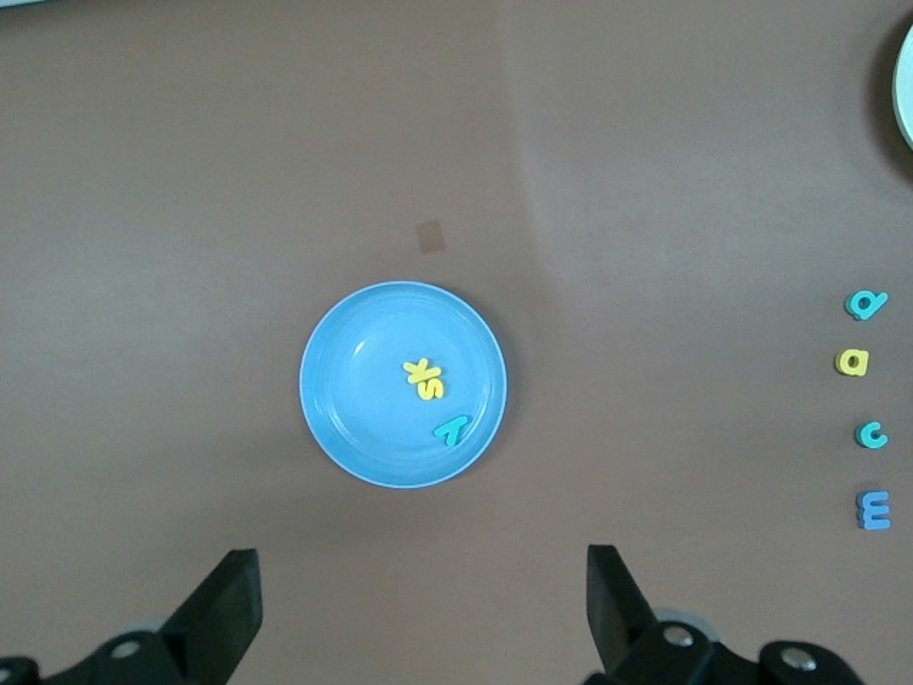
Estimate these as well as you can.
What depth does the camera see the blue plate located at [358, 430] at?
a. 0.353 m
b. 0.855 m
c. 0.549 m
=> c
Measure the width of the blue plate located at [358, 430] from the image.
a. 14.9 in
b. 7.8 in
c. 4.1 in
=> b
